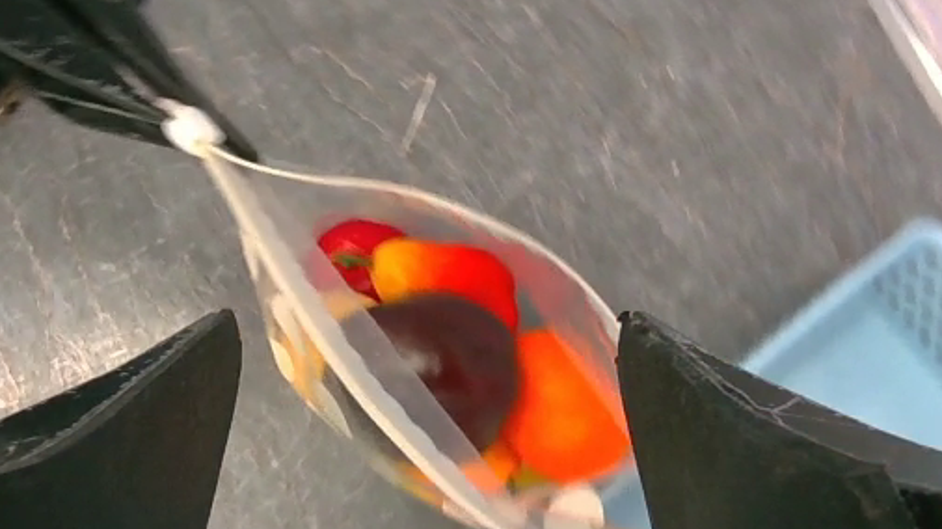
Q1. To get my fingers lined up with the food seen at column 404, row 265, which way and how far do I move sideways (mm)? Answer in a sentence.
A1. It comes to 13 mm left.

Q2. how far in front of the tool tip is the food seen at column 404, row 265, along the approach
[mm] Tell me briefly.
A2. The food seen at column 404, row 265: 137 mm.

